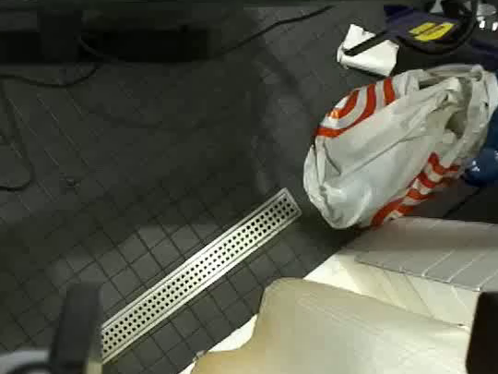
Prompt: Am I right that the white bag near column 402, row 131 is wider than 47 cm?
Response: no

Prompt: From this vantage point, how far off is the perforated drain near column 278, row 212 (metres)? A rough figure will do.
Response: Roughly 1.50 m from the viewpoint.

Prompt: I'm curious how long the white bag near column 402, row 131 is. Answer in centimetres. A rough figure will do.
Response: Best guess, 44 cm.

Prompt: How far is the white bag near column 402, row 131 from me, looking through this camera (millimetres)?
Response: The white bag near column 402, row 131 sits about 1302 mm away.

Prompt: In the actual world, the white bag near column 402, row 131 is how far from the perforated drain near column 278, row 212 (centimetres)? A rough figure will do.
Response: 32 cm

